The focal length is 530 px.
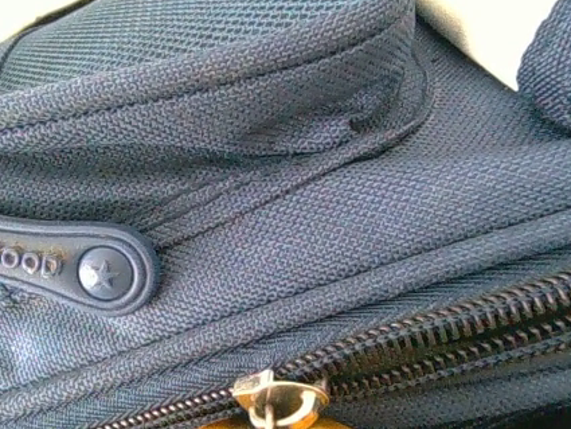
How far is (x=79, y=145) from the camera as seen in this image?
0.248 ft

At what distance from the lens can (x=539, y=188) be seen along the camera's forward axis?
7.7 centimetres

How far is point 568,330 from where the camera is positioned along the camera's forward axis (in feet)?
0.256

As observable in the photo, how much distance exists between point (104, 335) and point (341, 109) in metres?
0.051

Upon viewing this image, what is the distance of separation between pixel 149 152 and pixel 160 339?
29 mm

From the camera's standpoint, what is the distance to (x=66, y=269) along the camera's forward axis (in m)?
0.077

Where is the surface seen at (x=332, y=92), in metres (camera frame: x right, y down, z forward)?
(0.007, -0.018, 0.080)

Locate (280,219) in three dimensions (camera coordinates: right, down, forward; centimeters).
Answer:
(-0.1, 0.1, 8.0)

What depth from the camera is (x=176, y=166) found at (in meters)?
0.080

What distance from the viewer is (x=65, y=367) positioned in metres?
0.083

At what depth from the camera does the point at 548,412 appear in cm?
9.0

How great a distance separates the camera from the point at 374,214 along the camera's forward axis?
78 mm

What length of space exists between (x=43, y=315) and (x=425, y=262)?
61mm

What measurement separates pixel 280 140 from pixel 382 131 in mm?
17

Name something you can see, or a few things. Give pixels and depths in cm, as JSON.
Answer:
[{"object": "backpack", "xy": [245, 93], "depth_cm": 7.5}, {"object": "zipper slider", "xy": [278, 396], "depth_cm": 7.6}]
